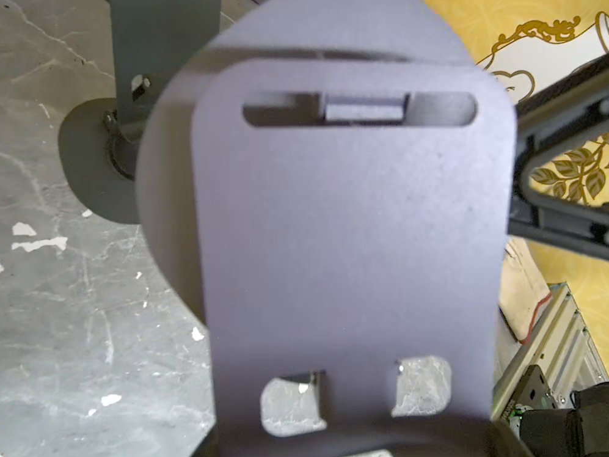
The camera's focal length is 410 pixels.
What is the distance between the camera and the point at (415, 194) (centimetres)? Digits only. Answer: 7.3
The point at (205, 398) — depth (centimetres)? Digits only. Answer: 25.9
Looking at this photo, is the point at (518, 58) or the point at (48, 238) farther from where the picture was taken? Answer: point at (518, 58)
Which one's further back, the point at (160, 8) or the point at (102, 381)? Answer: point at (102, 381)
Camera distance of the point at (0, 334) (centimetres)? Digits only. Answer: 21.4
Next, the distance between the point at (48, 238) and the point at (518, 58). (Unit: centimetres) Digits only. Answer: 65.3
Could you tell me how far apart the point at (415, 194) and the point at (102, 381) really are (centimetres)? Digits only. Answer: 21.8
